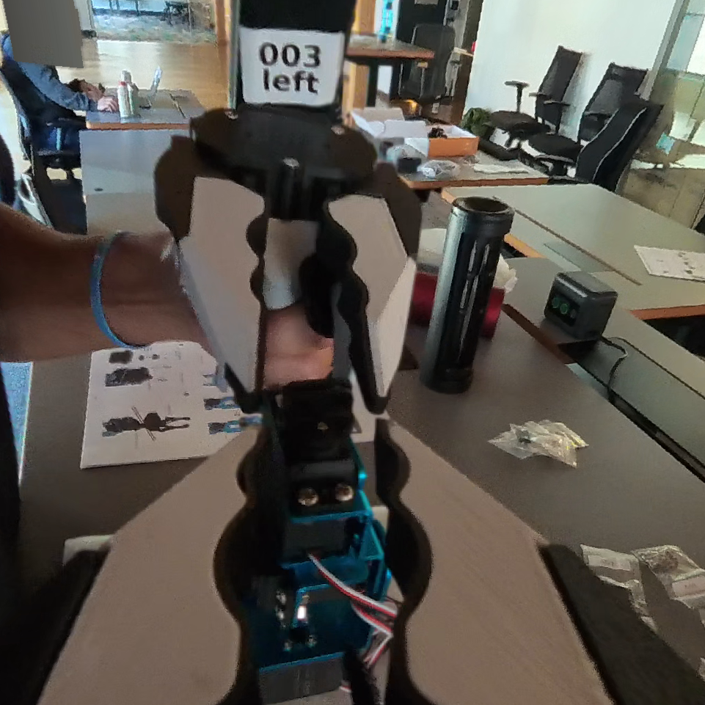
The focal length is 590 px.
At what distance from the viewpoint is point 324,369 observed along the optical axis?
27.2 cm

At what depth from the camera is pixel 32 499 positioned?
1.442ft

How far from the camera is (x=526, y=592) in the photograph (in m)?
0.080

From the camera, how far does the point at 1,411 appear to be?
0.280 metres
